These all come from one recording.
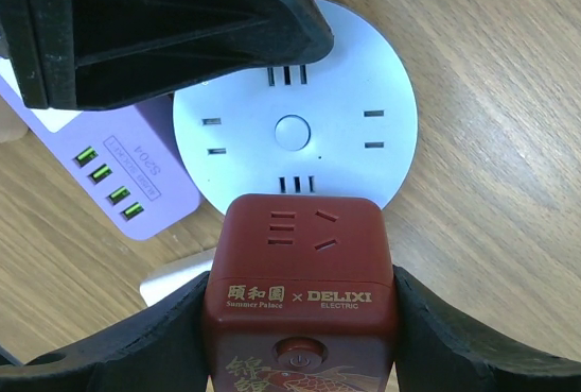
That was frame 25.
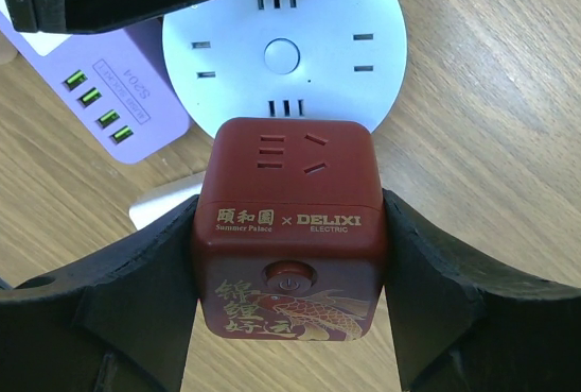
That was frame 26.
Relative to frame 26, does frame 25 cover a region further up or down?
up
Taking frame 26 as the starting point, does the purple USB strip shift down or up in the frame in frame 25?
down
